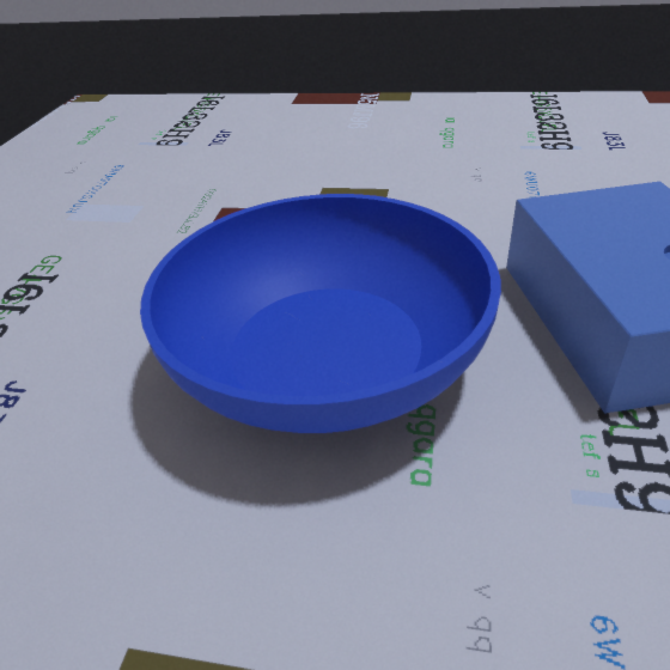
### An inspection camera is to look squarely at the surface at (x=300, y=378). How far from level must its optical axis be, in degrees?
Approx. 90 degrees

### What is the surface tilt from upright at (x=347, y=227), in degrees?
Approx. 25 degrees

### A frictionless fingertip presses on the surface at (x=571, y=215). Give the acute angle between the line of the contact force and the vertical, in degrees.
Approx. 0 degrees

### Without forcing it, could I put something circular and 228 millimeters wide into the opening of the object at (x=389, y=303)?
No

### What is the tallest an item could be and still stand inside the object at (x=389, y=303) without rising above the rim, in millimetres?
Approx. 39 millimeters

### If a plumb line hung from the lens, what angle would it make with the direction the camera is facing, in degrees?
Approx. 50 degrees

